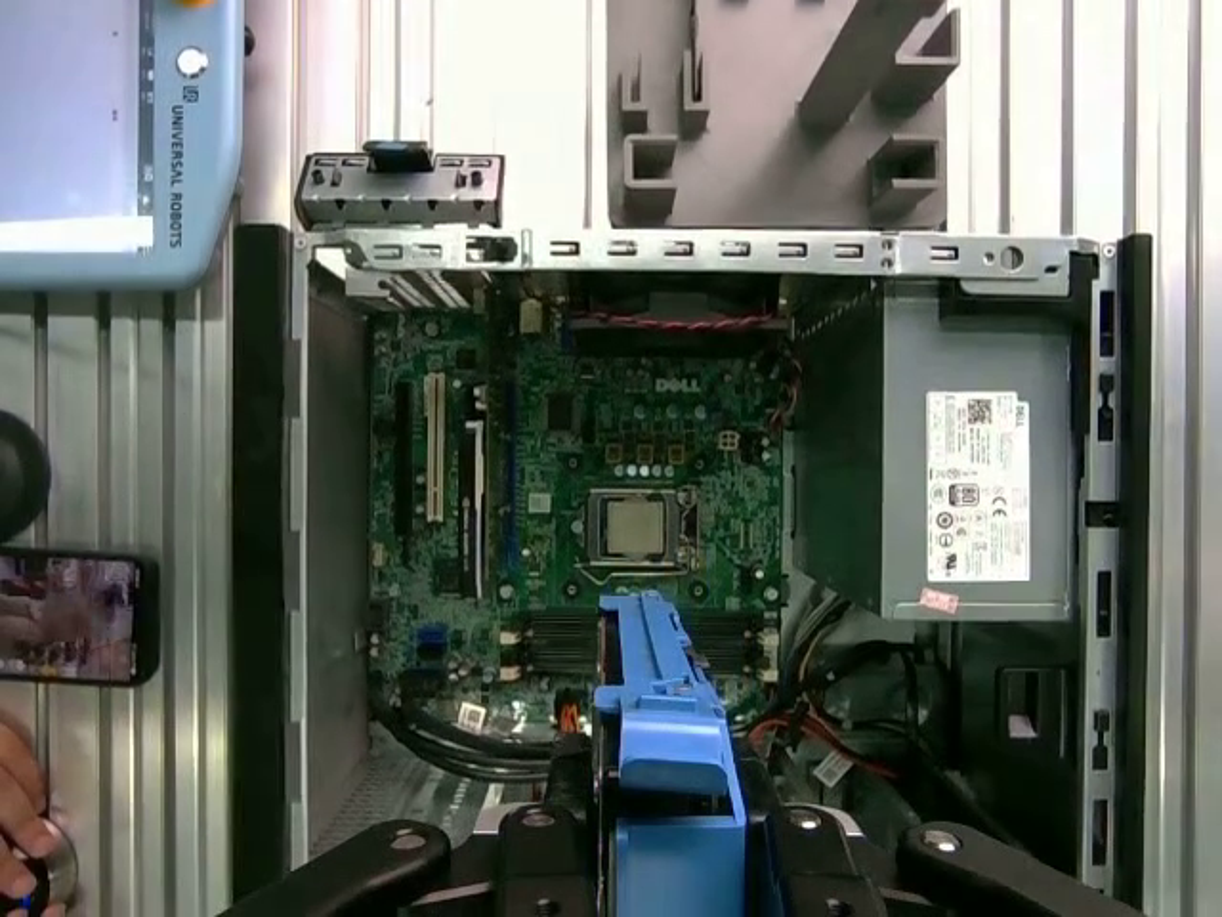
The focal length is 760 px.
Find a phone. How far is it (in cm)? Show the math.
Pixel: (79, 610)
Opposite edges: (80, 553), (80, 682)
Apparent size = 682 − 553 = 129 px
Real size ≈ 7.8 cm
Depth = focal length × real size / apparent size = 760 × 7.8 / 129 = 46.0 cm
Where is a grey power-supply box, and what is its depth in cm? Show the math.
Pixel: (936, 476)
Opposite edges: (932, 617), (938, 291)
Apparent size = √((938 − 932)² + (617 − 291)²) = 326 px
Real size ≈ 13.3 cm
Depth = focal length × real size / apparent size = 760 × 13.3 / 326 = 31.0 cm
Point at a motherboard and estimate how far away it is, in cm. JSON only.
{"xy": [554, 476], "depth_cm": 44.5}
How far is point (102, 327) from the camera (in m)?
0.462
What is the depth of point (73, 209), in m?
0.425
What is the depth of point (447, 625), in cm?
44.2
